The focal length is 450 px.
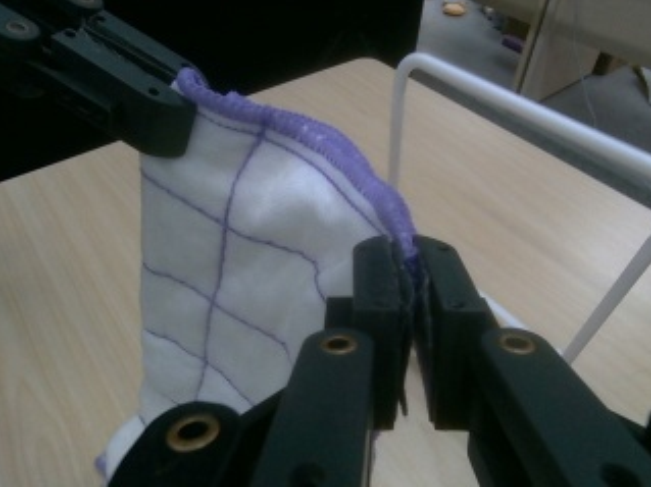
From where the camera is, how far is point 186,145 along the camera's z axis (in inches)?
5.65

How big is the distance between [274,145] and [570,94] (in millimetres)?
1999

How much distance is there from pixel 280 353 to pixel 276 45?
131.7 centimetres

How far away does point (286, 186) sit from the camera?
13.0 centimetres

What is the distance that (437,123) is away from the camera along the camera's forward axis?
539 mm

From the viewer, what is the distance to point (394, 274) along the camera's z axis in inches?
3.48

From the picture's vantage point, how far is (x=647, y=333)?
33.1cm

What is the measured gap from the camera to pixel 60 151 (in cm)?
118.1

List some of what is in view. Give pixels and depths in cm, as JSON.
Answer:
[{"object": "top hem", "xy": [309, 129], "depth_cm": 12.3}]

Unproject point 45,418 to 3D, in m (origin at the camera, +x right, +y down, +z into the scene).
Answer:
(-0.185, 0.117, 0.308)

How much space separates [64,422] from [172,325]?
18.1 cm

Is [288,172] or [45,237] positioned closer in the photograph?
[288,172]

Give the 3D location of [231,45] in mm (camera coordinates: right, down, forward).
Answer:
(-253, -541, 1227)

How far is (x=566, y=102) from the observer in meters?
1.703

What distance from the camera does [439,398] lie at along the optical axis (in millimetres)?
77

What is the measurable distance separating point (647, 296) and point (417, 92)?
1.223 ft

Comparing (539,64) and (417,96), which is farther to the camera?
(539,64)

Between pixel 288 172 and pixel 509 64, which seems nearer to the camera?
pixel 288 172
